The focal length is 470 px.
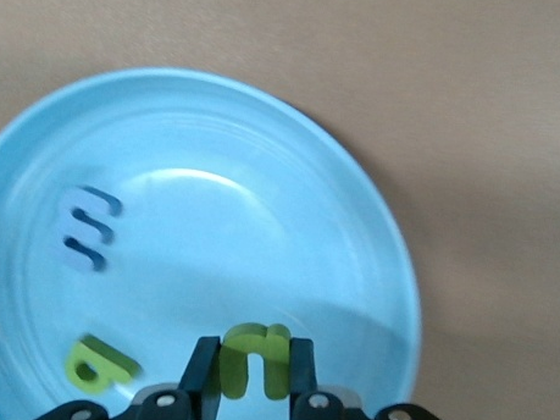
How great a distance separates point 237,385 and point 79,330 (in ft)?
0.346

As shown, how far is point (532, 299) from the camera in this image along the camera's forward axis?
19.6 cm

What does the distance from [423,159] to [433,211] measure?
0.022 metres

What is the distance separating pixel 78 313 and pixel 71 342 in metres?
0.016

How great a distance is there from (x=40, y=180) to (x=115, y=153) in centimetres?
3.6

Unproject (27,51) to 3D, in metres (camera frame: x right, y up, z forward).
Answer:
(-0.112, 0.070, 0.208)

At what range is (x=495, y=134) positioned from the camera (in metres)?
0.186

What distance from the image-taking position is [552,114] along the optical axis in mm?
182

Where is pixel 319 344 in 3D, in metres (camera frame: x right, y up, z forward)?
(0.017, -0.058, 0.205)

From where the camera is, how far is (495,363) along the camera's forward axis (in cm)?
20.3

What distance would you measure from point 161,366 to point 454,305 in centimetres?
13.4

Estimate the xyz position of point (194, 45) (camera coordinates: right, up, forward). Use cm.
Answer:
(-3.6, 6.9, 19.7)

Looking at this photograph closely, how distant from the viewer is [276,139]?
0.187 m

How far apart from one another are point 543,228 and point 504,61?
0.069 metres

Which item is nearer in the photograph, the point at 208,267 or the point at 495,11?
the point at 495,11

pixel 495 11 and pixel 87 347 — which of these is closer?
pixel 495 11

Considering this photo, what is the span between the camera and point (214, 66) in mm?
198

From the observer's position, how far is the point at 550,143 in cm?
18.4

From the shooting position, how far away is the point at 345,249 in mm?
193

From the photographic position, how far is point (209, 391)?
0.138 metres

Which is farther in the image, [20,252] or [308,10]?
[20,252]
